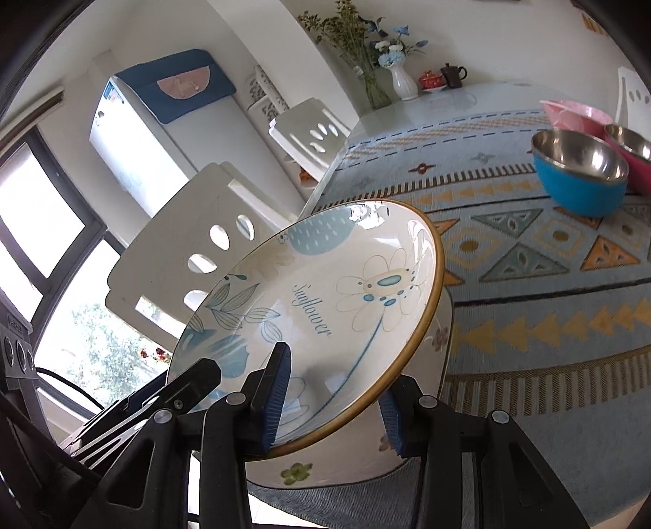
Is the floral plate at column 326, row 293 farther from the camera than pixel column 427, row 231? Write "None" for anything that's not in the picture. yes
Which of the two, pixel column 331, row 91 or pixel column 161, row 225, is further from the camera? pixel column 331, row 91
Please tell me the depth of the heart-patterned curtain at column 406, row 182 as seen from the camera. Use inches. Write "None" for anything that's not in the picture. None
